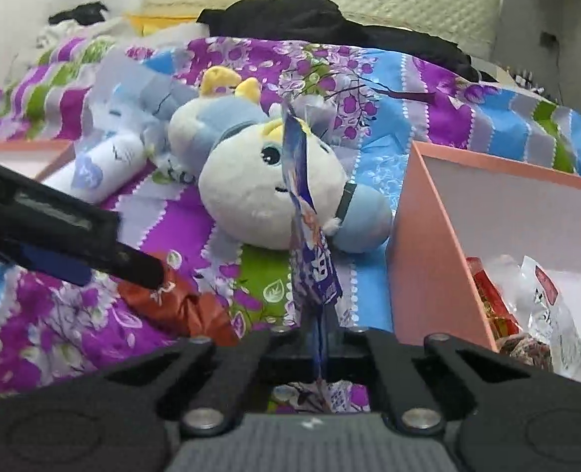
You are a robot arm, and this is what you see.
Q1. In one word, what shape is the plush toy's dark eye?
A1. Round

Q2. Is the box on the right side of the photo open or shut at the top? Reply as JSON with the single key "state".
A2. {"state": "open"}

Q3. how about the open pink box @ (438, 254), is it farther than 8 centimetres from the camera
(yes/no)
A3. yes

Q4. Report the depth value at the spot at (328, 80). Round it.
A4. Looks like 53 centimetres.

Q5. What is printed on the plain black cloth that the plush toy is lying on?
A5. The cloth under the plush toy isn't plain black; it's a colourful pattern with purple, green, blue and white.

